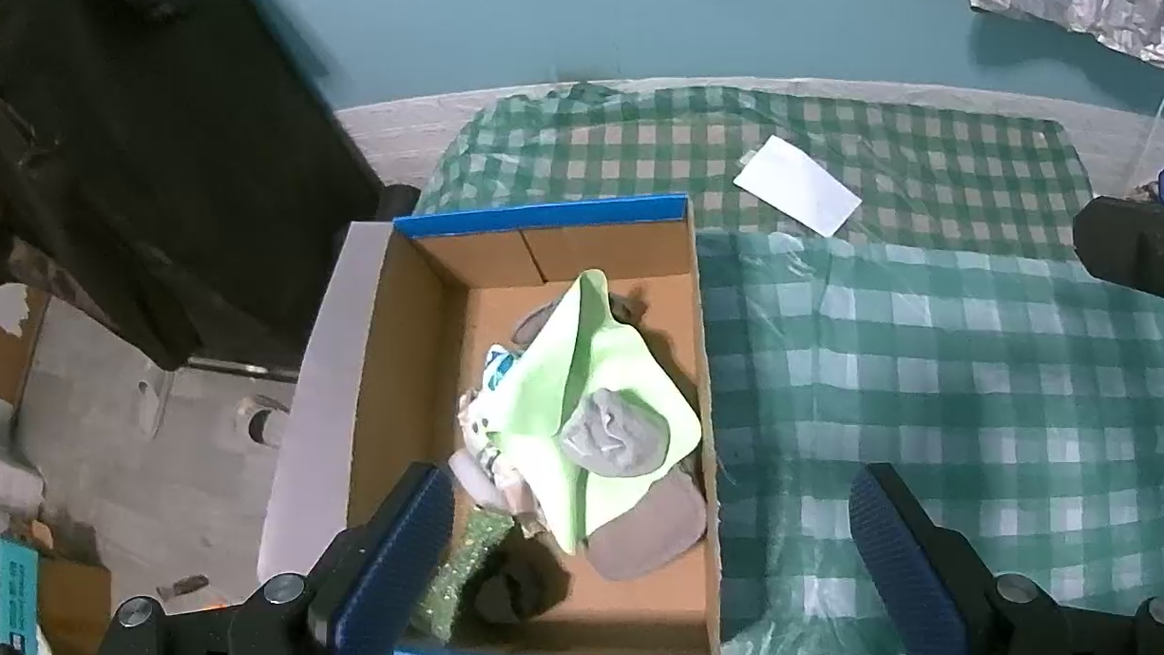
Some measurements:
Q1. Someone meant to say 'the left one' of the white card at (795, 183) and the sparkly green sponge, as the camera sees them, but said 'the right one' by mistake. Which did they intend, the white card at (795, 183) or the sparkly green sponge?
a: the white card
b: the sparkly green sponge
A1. b

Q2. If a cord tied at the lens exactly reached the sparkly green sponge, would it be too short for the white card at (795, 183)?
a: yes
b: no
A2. a

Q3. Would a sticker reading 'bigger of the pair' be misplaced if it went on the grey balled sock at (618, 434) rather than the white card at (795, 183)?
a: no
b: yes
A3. b

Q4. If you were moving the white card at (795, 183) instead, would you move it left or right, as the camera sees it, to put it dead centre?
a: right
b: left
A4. b

